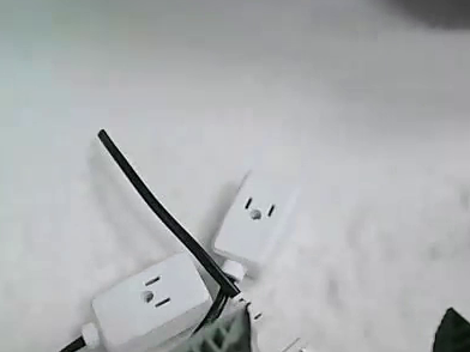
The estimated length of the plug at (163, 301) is 4.9 cm.
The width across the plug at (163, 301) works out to 3.1 cm.
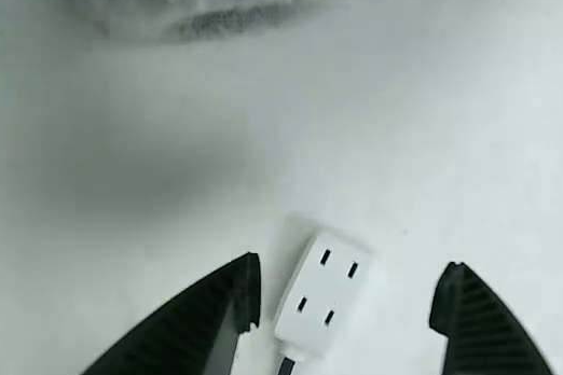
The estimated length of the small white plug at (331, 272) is 6.1 cm.
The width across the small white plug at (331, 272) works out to 3.1 cm.
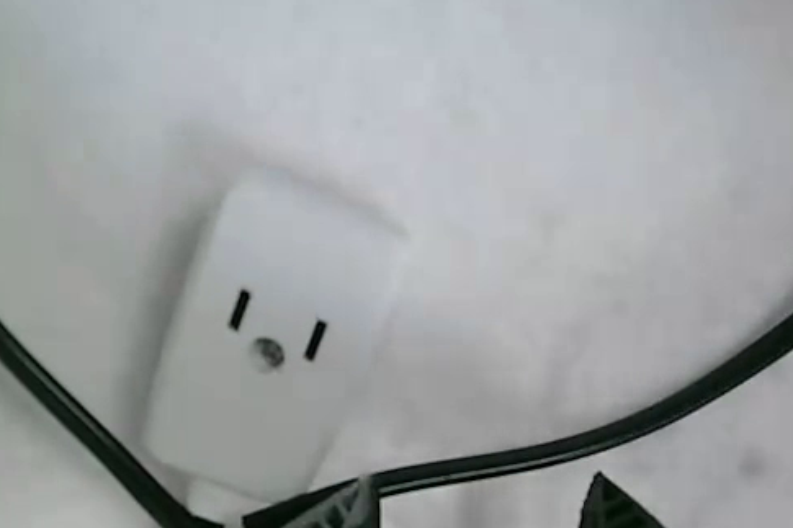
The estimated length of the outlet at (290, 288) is 4.8 cm.
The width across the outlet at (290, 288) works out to 3.0 cm.
